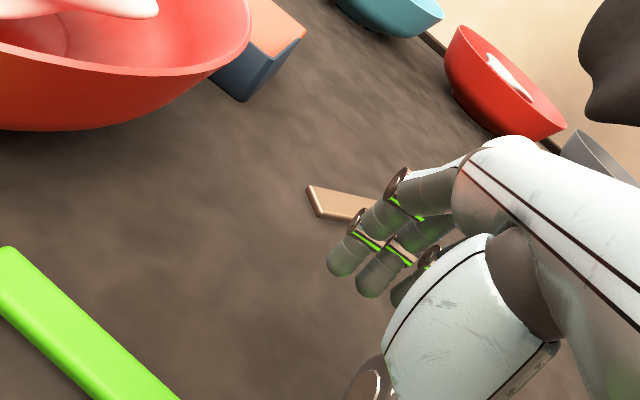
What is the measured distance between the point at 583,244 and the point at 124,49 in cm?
32.2

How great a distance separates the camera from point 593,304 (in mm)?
73

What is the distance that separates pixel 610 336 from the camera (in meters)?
0.07

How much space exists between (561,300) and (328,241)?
0.945ft

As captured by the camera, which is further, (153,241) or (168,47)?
(168,47)

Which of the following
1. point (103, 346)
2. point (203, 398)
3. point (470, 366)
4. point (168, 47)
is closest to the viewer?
point (470, 366)

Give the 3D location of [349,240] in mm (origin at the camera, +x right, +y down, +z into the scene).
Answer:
(14, 19, 235)

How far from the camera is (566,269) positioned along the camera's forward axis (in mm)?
85

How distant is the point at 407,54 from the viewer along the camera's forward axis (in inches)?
35.64

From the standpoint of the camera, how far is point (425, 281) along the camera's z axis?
11.2cm

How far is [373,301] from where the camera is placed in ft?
1.17

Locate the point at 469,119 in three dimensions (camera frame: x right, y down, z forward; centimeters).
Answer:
(25.8, -13.9, 87.0)

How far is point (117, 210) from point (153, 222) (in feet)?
0.07

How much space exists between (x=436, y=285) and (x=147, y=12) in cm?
23.8

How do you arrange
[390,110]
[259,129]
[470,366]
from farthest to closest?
[390,110] → [259,129] → [470,366]

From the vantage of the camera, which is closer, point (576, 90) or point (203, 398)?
point (203, 398)

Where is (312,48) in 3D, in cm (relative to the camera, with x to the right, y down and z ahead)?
(-0.9, -18.7, 62.1)

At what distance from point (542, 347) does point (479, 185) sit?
0.04 meters

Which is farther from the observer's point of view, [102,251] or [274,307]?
[274,307]

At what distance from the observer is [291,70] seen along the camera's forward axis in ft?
1.76

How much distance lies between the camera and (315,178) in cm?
41.9

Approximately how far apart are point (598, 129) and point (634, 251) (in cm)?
260.1

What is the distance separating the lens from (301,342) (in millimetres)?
288
